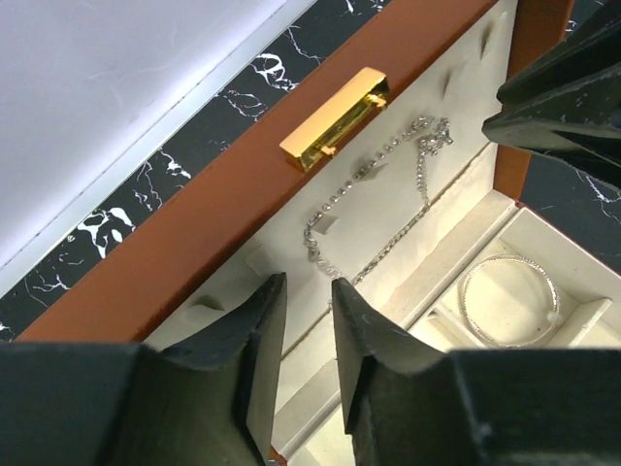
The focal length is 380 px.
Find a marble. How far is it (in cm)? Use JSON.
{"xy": [583, 208], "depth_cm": 31.0}
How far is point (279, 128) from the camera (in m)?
0.107
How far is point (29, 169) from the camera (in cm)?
30.0
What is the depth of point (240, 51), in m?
0.378
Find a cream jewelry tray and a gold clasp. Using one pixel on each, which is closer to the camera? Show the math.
Cream jewelry tray: at (473, 223), depth ≈ 25.1 cm
Gold clasp: at (315, 138), depth ≈ 9.5 cm
Depths: 9.5 < 25.1
Answer: gold clasp
